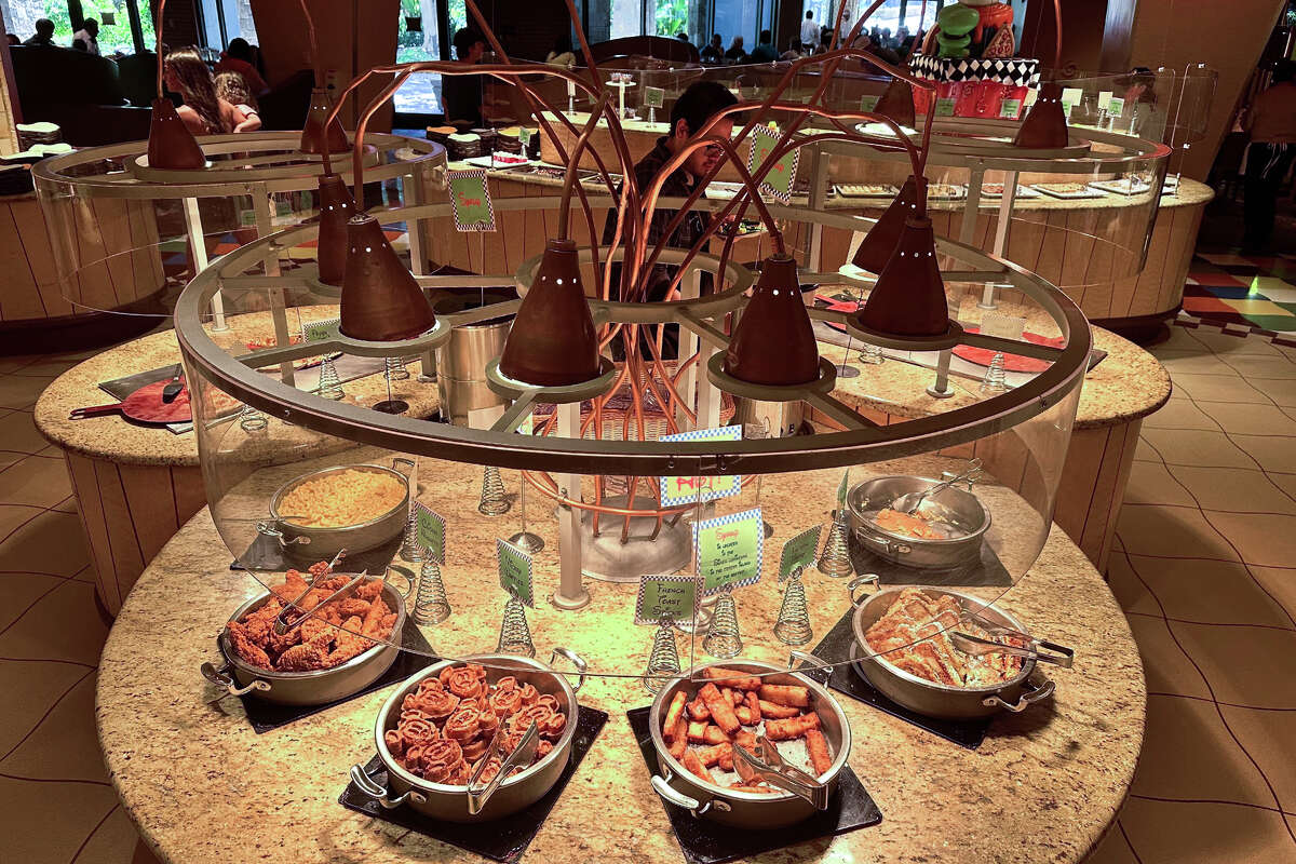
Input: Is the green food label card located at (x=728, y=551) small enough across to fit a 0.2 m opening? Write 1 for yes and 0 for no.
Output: 1
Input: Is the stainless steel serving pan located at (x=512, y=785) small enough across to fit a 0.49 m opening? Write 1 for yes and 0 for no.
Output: 1
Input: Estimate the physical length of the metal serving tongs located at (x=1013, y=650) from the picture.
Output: I'd guess 0.25 m.
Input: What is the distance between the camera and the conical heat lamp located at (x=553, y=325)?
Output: That's 1.74 m.
